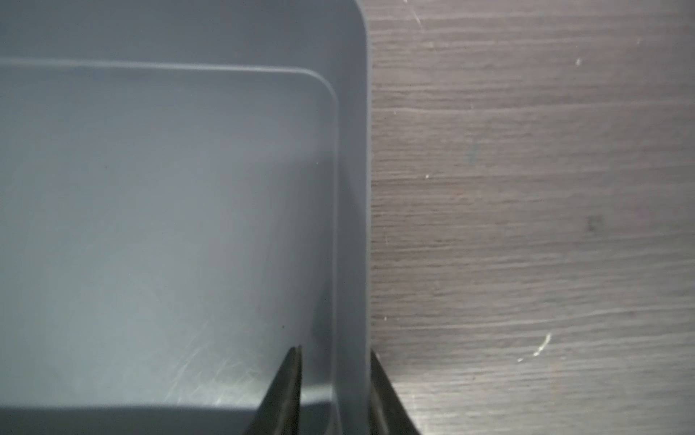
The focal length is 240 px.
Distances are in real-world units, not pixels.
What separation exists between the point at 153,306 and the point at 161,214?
3.7cm

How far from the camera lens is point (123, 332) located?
0.105 meters

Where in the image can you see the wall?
(352, 188)

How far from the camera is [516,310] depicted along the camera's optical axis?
0.368ft

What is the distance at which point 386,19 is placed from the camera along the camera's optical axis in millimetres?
120

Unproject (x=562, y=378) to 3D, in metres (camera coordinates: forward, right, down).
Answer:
(0.111, 0.103, 0.068)

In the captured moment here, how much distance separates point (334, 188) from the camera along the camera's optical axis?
0.109m

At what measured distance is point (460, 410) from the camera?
0.354 feet

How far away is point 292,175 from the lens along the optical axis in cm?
11.0

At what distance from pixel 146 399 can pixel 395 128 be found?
156 mm

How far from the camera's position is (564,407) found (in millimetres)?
110

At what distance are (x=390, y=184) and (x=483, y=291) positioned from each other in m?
0.063

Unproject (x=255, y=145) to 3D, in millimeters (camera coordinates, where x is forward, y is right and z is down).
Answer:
(110, -37, -31)

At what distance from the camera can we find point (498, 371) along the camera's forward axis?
10.9cm

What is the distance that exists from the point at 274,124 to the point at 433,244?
0.089 m
